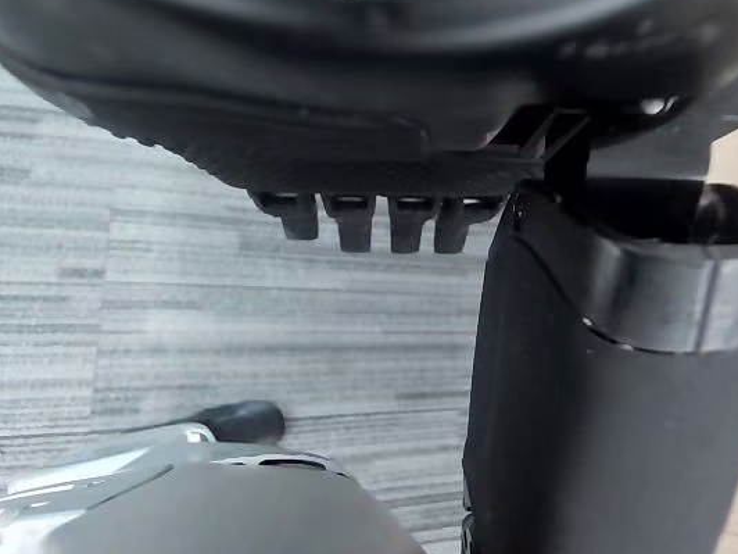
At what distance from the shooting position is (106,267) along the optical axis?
0.584 meters

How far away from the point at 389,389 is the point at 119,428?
1.120 feet

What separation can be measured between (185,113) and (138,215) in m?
0.630

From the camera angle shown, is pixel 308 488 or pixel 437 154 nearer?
pixel 437 154

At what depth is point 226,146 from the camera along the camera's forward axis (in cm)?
6.6

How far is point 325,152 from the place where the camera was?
0.067 m

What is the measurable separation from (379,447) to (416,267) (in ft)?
0.935

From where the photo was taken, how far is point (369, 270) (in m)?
0.656

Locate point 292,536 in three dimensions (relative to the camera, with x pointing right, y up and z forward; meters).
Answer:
(-0.013, -0.045, 0.071)

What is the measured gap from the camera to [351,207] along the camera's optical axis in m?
0.121

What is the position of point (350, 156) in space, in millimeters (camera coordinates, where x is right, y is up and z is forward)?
(-3, 19, 68)

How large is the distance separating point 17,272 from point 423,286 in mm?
528

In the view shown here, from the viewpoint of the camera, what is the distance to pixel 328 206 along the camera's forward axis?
0.122 m

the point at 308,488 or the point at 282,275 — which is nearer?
the point at 308,488

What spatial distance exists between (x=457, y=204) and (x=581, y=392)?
3.27 inches

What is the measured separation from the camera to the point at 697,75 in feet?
0.142

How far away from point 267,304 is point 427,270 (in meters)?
0.256

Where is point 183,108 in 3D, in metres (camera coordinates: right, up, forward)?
(-0.021, 0.019, 0.052)

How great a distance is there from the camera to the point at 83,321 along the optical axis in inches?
22.05

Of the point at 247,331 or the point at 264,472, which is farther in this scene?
the point at 247,331

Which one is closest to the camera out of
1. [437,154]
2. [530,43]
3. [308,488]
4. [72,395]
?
[530,43]

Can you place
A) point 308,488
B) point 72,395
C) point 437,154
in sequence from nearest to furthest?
point 437,154
point 308,488
point 72,395

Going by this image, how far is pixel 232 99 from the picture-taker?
0.049m
